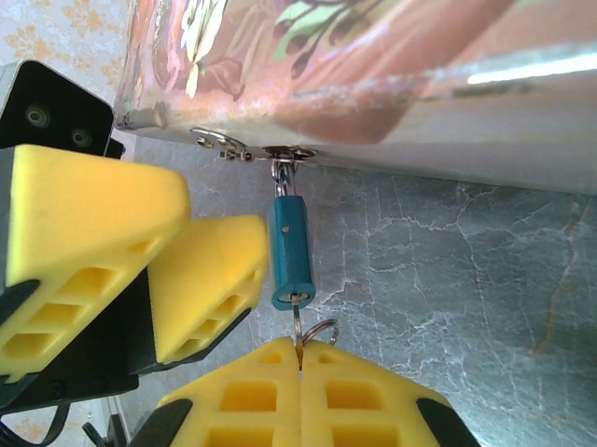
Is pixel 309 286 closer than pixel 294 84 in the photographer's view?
No

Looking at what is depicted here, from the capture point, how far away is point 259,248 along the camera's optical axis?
0.398 feet

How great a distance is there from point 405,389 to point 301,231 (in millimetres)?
42

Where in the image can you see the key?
(298, 323)

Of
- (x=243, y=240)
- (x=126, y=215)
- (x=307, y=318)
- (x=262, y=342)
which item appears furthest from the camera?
(x=262, y=342)

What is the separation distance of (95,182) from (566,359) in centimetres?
12.2

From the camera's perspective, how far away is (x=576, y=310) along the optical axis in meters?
0.090

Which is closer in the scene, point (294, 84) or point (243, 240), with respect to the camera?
point (294, 84)

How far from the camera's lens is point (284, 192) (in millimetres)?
96

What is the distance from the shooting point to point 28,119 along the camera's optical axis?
142mm

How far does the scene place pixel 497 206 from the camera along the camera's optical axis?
10.9cm

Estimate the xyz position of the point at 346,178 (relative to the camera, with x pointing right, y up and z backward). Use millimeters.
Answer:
(20, 19, -166)

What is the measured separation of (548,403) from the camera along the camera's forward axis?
0.093 m

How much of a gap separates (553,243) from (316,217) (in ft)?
0.340

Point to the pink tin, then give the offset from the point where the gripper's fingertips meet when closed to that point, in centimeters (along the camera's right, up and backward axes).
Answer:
(373, 55), offset (0.9, 5.8, 4.3)

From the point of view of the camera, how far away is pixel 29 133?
143mm

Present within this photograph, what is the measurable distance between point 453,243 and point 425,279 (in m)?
0.016

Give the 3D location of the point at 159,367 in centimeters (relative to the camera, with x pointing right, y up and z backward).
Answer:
(-5.4, -5.5, -13.6)

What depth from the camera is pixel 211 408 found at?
0.062 meters
